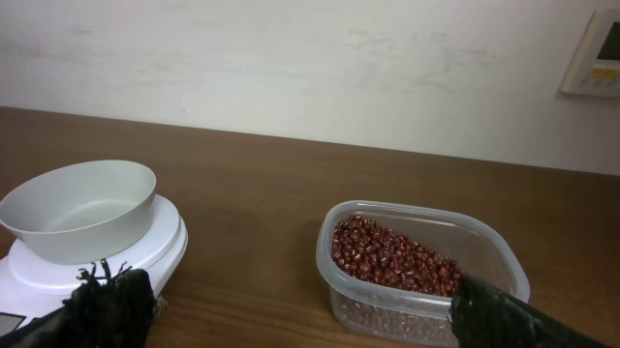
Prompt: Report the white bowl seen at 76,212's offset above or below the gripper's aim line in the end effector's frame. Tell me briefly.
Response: It's 9.9 centimetres down in the gripper's frame.

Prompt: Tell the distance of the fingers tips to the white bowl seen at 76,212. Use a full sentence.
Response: The distance separating the white bowl seen at 76,212 from the fingertips is 33.0 centimetres.

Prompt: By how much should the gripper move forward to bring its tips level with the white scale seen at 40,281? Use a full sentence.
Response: Looking down the gripper's axis, the fingertips are behind the white scale seen at 40,281 by 12.0 centimetres.

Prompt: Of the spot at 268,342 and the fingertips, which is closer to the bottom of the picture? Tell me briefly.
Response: The spot at 268,342 is nearer the bottom of the picture than the fingertips.

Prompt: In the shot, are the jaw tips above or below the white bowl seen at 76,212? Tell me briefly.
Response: The jaw tips appear below the white bowl seen at 76,212 in the shot.

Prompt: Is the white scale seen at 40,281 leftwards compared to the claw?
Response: yep

